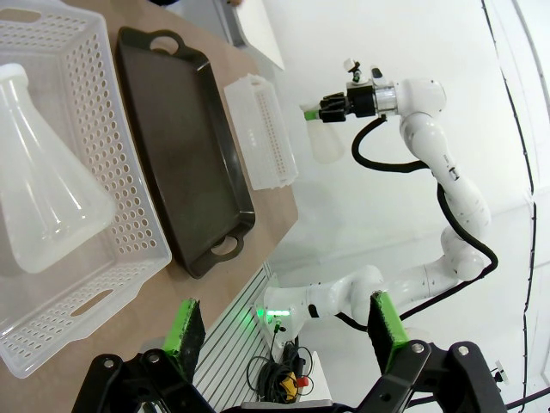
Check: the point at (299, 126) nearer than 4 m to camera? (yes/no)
Yes
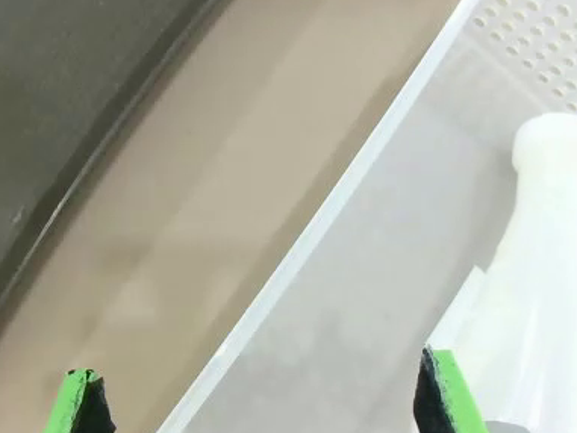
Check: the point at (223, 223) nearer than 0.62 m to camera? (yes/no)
Yes
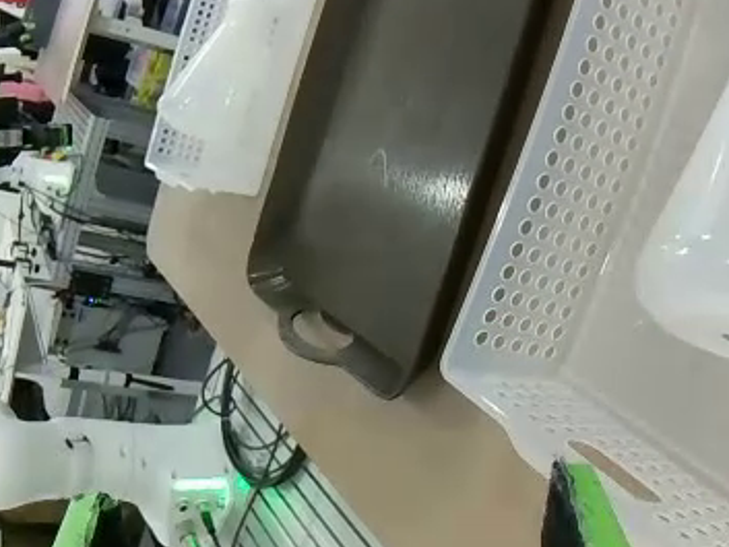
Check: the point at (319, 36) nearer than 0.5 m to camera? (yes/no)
No
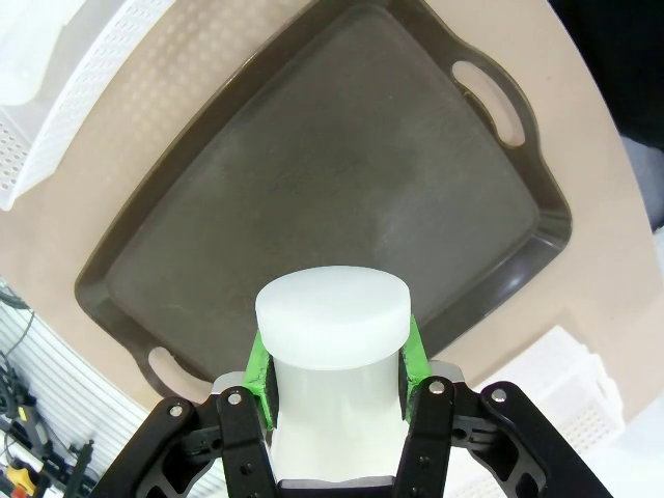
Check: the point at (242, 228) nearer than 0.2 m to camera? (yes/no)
No
